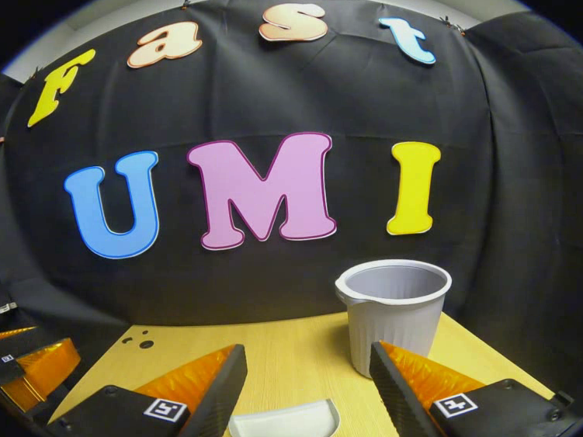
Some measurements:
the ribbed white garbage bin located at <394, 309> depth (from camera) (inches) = 13
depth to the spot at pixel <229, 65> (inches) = 20
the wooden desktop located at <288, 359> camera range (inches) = 20
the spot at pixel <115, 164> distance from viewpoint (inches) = 21
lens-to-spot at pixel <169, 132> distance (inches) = 21
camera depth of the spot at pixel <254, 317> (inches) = 27
